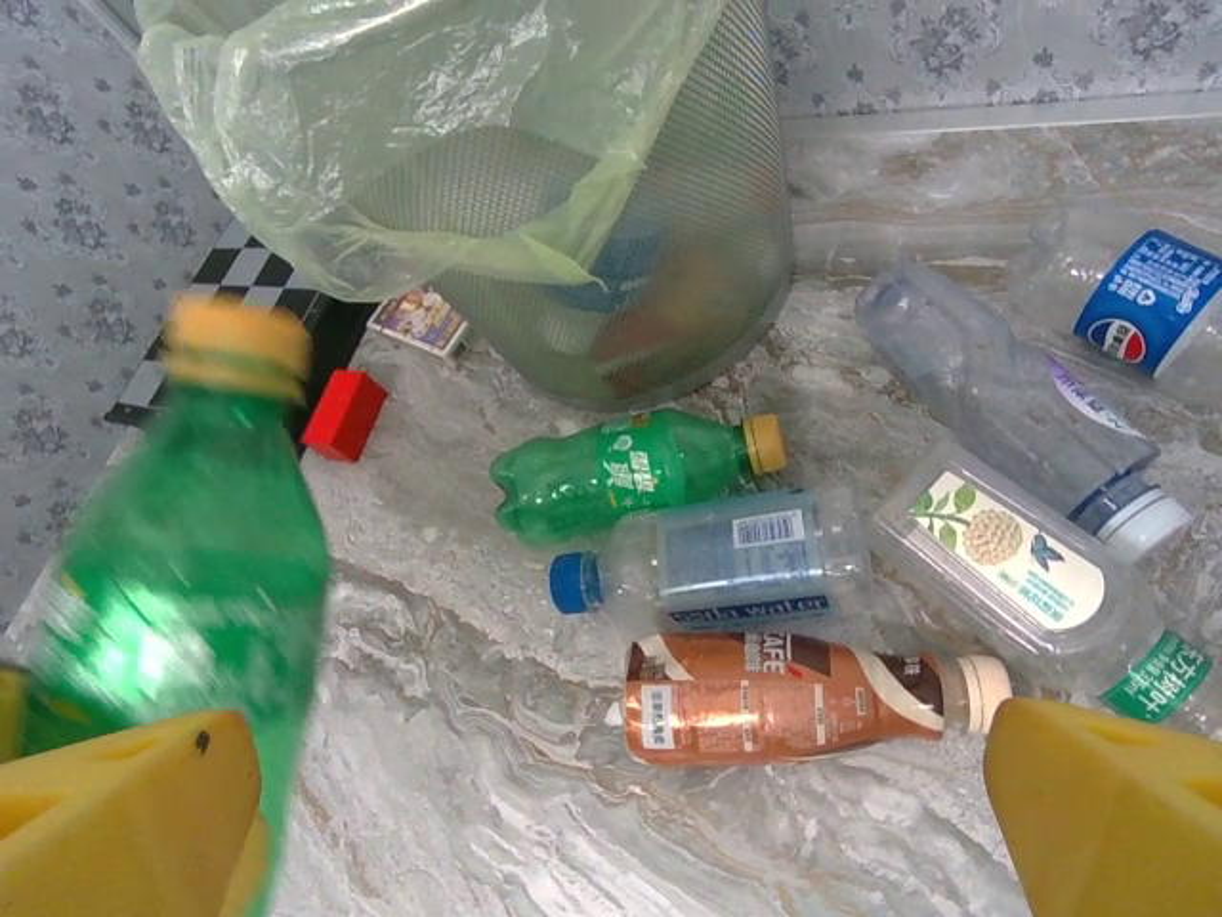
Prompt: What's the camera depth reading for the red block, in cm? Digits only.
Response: 52.3

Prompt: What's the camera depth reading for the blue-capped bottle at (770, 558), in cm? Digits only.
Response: 34.2

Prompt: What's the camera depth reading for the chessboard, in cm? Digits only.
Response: 62.8

